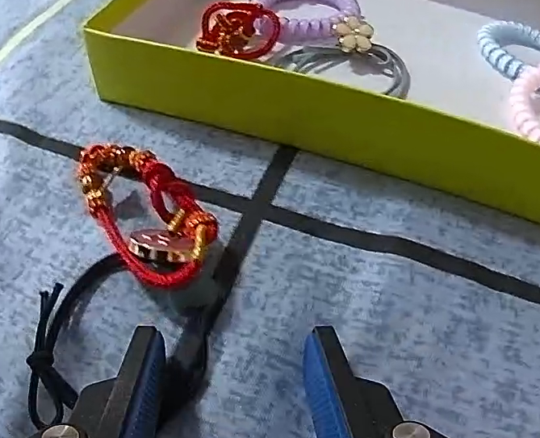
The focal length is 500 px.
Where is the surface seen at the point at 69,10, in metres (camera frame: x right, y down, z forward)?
(-0.107, -0.113, 0.236)

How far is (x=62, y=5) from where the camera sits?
9.43 inches

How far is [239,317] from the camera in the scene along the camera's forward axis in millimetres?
130

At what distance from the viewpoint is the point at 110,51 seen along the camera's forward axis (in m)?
0.16

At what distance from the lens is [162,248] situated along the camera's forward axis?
130mm

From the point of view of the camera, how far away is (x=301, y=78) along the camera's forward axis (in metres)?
0.14

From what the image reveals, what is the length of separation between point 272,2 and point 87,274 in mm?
163

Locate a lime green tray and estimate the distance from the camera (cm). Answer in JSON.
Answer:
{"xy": [396, 148], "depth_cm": 15.1}

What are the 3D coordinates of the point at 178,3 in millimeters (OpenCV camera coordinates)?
(-42, -102, 217)

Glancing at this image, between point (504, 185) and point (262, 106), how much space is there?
82 millimetres

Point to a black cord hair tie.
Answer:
(65, 314)

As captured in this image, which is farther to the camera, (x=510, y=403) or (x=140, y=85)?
(x=140, y=85)

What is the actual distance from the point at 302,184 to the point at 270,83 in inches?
1.33

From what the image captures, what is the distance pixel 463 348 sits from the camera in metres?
0.12

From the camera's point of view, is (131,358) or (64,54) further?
(64,54)

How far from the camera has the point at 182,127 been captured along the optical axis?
0.18 meters

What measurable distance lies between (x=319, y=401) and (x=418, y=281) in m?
0.05

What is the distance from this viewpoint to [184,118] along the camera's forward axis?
0.18 metres

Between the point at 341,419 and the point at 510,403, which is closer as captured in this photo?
the point at 341,419
